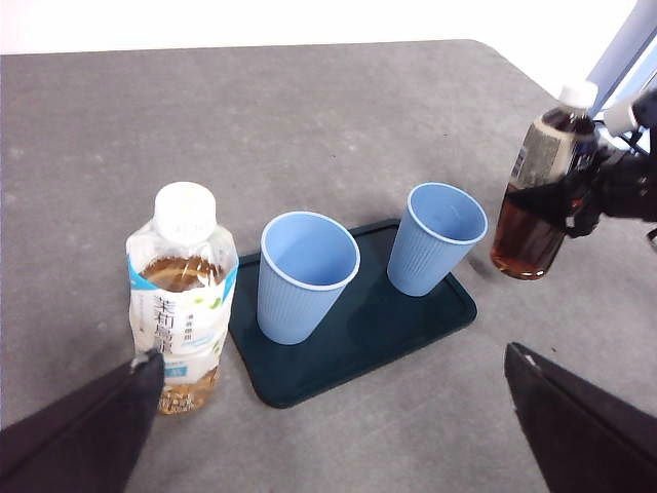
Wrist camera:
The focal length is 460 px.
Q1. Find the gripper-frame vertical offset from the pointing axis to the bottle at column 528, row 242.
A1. In the gripper's frame, the vertical correction needed to align with the bottle at column 528, row 242 is 0.10 m down.

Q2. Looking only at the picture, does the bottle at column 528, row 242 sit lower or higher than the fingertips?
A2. In the picture, the bottle at column 528, row 242 appears higher than the fingertips.

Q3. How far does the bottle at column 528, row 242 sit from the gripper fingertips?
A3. Measured at the fingertips, my distance to the bottle at column 528, row 242 is 0.44 m.

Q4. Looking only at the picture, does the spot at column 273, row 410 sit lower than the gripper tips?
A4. Yes.

